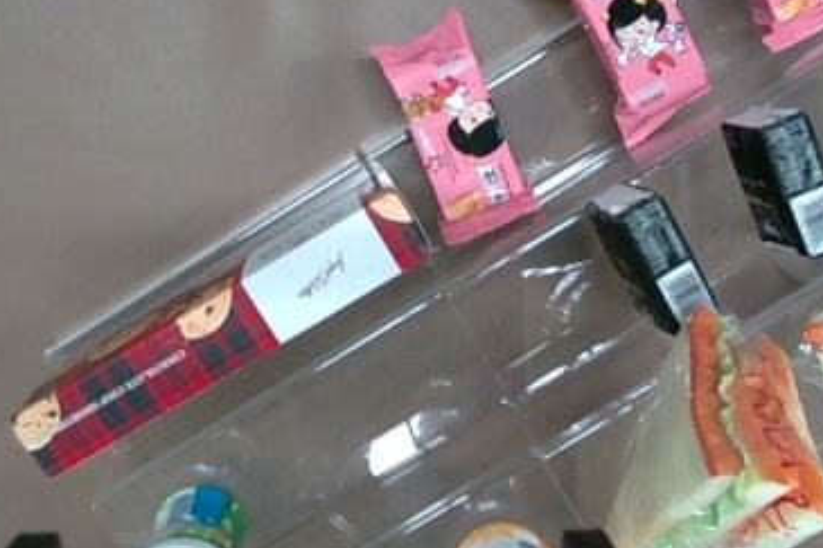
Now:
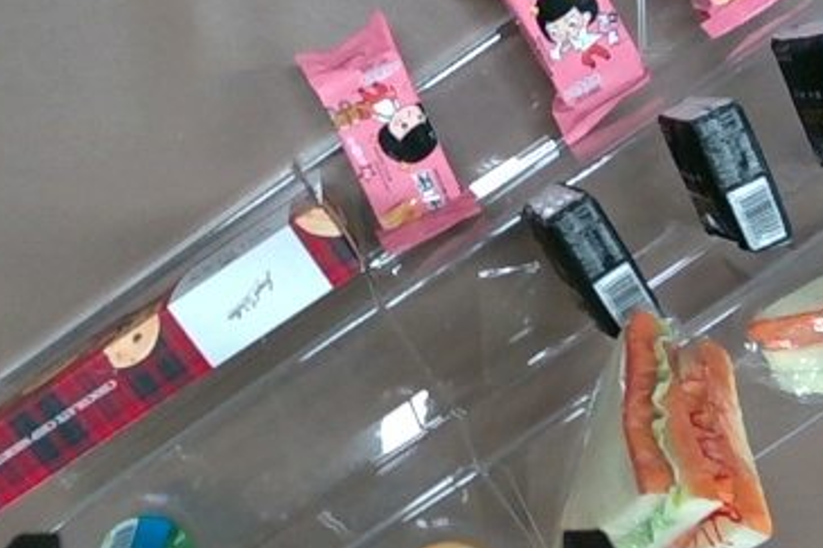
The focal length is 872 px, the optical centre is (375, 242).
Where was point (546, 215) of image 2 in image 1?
[614, 211]
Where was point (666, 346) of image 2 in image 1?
[728, 341]
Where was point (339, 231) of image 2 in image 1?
[410, 217]
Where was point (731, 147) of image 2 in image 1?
[796, 155]
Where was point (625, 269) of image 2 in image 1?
[688, 267]
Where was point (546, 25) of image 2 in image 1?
[616, 31]
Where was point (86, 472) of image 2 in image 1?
[135, 445]
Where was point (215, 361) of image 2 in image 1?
[283, 338]
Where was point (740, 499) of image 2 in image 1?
[807, 486]
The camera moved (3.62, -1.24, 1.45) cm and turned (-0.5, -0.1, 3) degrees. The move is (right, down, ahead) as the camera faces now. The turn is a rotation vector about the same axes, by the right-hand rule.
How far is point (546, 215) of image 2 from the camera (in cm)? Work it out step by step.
In image 1: (614, 211)
Lens distortion: small
Without the rotation = (614, 211) rotated by (0.5, 0.1, -3) degrees = (614, 191)
Shift in x = 614 - 546 = 68 px
Pixels from centre = 614 - 375 = 239 px
Depth = (focal length * move right - pixels from centre * move ahead) / shift = (872 * 3.62 - 239 * 1.45) / 68 = (3156.64 - 346.55) / 68 = 2810.09 / 68 = 41.3 cm
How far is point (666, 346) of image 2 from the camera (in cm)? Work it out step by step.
In image 1: (728, 341)
Lens distortion: small
Without the rotation = (728, 341) rotated by (0.5, 0.1, -3) degrees = (734, 315)
Shift in x = 734 - 666 = 68 px
Pixels from centre = 734 - 375 = 359 px
Depth = (focal length * move right - pixels from centre * move ahead) / shift = (872 * 3.62 - 359 * 1.45) / 68 = (3156.64 - 520.55) / 68 = 2636.09 / 68 = 38.8 cm
